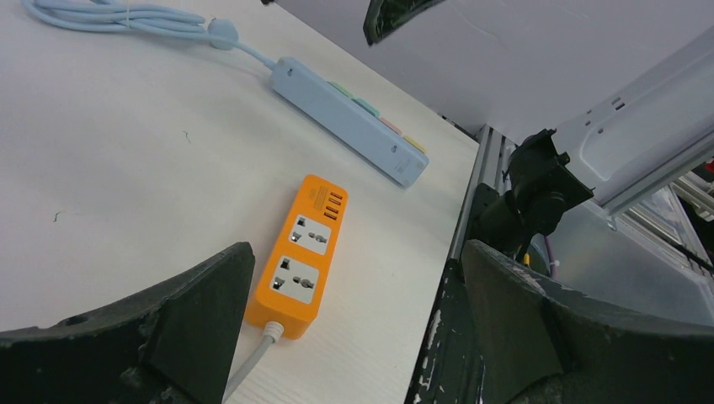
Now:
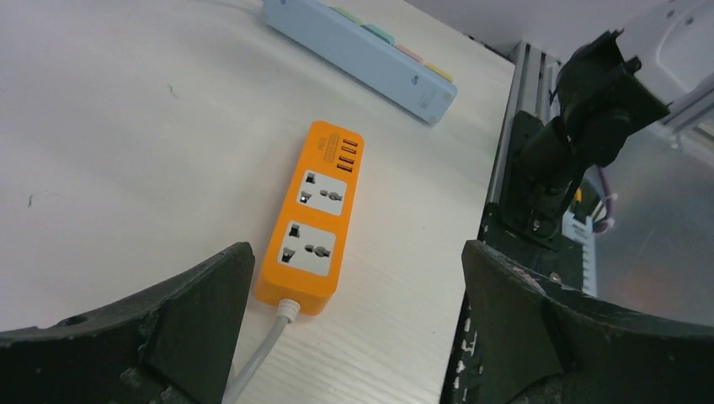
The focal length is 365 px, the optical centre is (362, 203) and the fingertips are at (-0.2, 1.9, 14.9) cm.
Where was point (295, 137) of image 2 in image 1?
[290, 187]
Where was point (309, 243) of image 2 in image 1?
[297, 275]
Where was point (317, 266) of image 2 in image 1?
[301, 295]
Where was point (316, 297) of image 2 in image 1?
[299, 321]
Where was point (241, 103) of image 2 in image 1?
[245, 153]
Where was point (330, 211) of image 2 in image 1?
[316, 251]
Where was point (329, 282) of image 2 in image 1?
[311, 309]
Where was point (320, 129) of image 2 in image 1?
[311, 181]
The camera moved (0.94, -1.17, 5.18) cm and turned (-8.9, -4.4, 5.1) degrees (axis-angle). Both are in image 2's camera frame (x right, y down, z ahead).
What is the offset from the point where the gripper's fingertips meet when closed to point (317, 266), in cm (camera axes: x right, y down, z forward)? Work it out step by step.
Match in image 1: (301, 295)
Lens distortion: small
Without the rotation = (301, 295) rotated by (8.9, 4.4, -5.1) degrees = (336, 240)
Disparity in y = 240 - 266 = -26 px
Pixels from centre = 240 - 203 = 37 px
Depth = (focal length * move down - pixels from centre * move ahead) / disparity = (365 * (-1.17) - 37 * 5.18) / (-26) = (-427.05 - 191.66) / (-26) = -618.71 / (-26) = 23.8 cm
Right of the camera = (x - centre x) * depth / focal length = (317 - 362) * 23.8 / 365 = -2.9 cm
Down from the camera = (y - centre y) * depth / focal length = (266 - 203) * 23.8 / 365 = 4.1 cm
Offset = (right, down, depth) - fingertips = (-2.9, 4.1, 23.8) - (-0.2, 1.9, 14.9) = (-2.7, 2.2, 8.9) cm
Between the fingers? no
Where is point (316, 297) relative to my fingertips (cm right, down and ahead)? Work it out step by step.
Match in image 1: (299, 321)
Lens distortion: small
Without the rotation = (299, 321) rotated by (8.9, 4.4, -5.1) degrees = (337, 264)
Disparity in y = 264 - 297 = -33 px
Pixels from centre = 264 - 203 = 61 px
Depth = (focal length * move down - pixels from centre * move ahead) / disparity = (365 * (-1.17) - 61 * 5.18) / (-33) = (-427.05 - 315.98) / (-33) = -743.03 / (-33) = 22.5 cm
Right of the camera = (x - centre x) * depth / focal length = (316 - 362) * 22.5 / 365 = -2.8 cm
Down from the camera = (y - centre y) * depth / focal length = (297 - 203) * 22.5 / 365 = 5.8 cm
Offset = (right, down, depth) - fingertips = (-2.8, 5.8, 22.5) - (-0.2, 1.9, 14.9) = (-2.6, 3.9, 7.6) cm
Between the fingers? no
